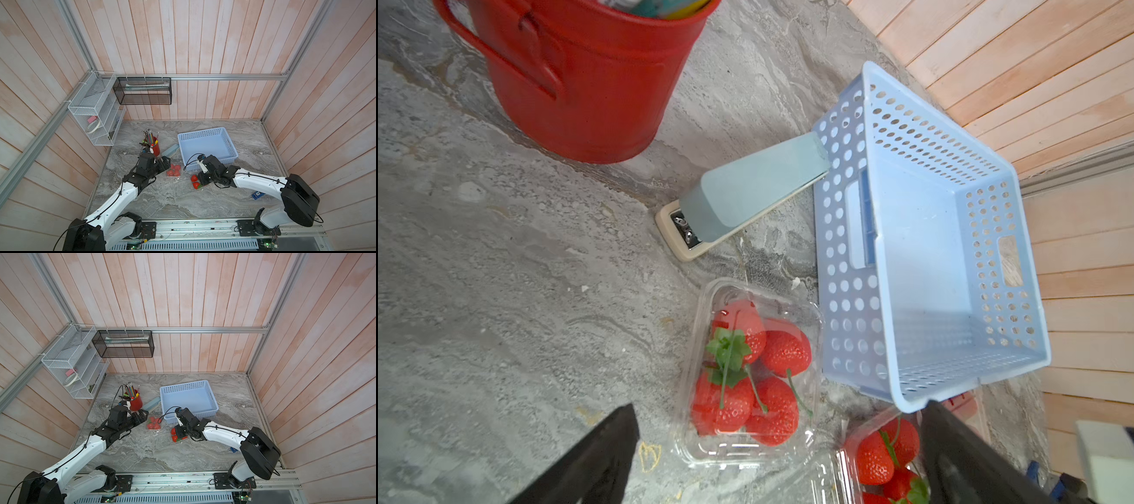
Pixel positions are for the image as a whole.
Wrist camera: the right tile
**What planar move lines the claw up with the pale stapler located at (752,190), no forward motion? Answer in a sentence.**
Slide 1.6cm left and 3.8cm up.

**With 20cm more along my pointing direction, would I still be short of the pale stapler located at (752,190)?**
nope

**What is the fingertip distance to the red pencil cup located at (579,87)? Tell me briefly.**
Estimated at 14.4cm.

